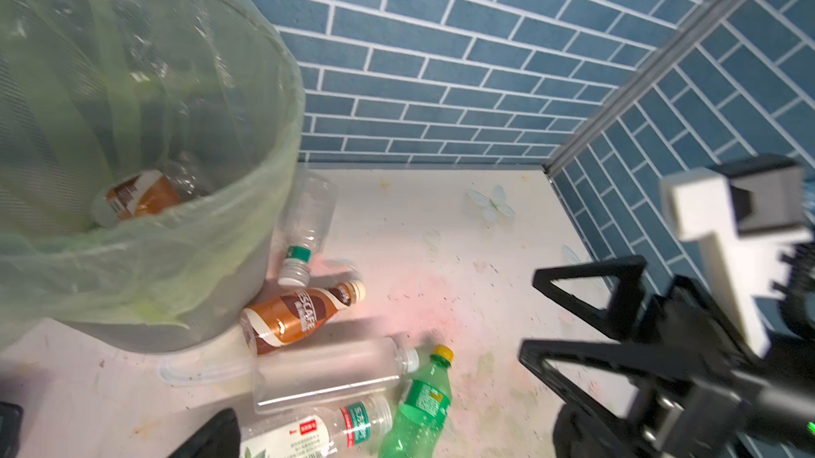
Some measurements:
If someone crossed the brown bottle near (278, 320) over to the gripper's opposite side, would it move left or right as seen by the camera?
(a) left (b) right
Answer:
(b) right
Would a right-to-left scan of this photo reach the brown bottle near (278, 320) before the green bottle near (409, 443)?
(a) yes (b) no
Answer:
(b) no
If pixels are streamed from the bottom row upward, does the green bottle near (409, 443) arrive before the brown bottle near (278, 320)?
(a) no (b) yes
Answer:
(b) yes
